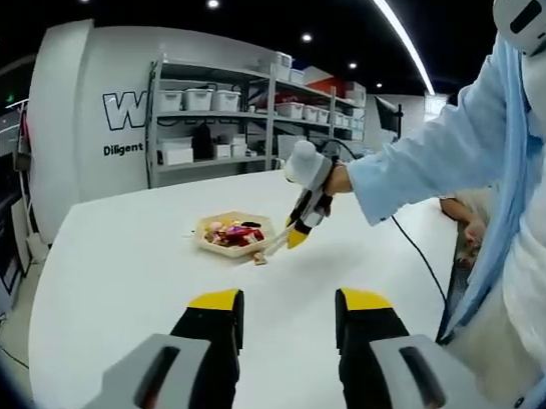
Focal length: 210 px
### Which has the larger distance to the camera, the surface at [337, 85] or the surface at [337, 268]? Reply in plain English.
Given the surface at [337, 85] and the surface at [337, 268], the farther one from the lens is the surface at [337, 85].

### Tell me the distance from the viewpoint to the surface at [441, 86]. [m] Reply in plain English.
In camera coordinates, the surface at [441, 86] has a depth of 3.29 m.

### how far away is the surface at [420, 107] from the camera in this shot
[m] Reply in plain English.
By my estimate, the surface at [420, 107] is 4.05 m from the camera.

